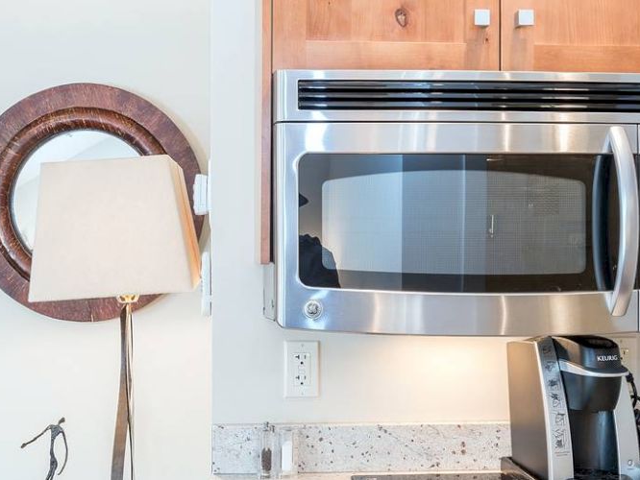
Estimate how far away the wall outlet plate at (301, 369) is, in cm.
168.8
